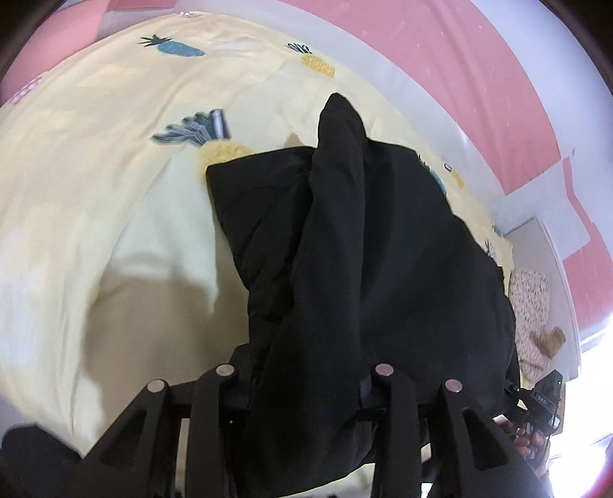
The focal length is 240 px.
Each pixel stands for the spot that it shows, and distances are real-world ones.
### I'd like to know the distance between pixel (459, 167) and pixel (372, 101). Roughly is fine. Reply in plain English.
The distance from pixel (459, 167) to pixel (372, 101) is 54 cm.

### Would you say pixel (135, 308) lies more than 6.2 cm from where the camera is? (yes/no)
yes

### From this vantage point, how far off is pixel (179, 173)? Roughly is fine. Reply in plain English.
Pixel (179, 173) appears at a camera distance of 17 cm.

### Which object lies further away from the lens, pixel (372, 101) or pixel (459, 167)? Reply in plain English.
Looking at pixel (372, 101) and pixel (459, 167), the one further back is pixel (459, 167).

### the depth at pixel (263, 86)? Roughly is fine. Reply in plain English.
The image puts pixel (263, 86) at a depth of 34 cm.

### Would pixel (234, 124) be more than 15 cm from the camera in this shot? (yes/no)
yes

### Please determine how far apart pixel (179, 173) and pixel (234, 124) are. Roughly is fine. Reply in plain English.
The distance separating pixel (179, 173) and pixel (234, 124) is roughly 13 cm.

